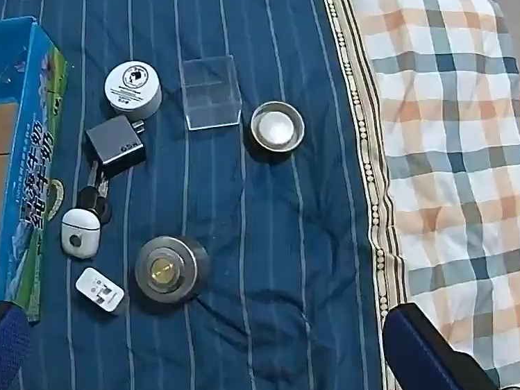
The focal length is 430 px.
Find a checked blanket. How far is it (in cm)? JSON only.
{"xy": [449, 141], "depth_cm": 49.9}
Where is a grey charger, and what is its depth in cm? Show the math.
Location: (114, 145)
Edges: (110, 119), (126, 170)
Apparent size = √((126 - 110)² + (170 - 119)²) = 53 px
Real size ≈ 6.5 cm
Distance = focal length × real size / apparent size = 430 × 6.5 / 53 = 52.7 cm
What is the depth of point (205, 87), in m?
0.536
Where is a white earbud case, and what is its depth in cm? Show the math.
Location: (79, 231)
Edges: (80, 208), (80, 259)
Apparent size = 259 - 208 = 51 px
Real size ≈ 5.8 cm
Distance = focal length × real size / apparent size = 430 × 5.8 / 51 = 48.9 cm
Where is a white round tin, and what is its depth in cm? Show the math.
Location: (131, 86)
Edges: (111, 105), (157, 75)
Apparent size = √((157 - 111)² + (105 - 75)²) = 55 px
Real size ≈ 6.8 cm
Distance = focal length × real size / apparent size = 430 × 6.8 / 55 = 53.2 cm
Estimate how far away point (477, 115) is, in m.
0.510
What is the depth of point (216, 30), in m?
0.567
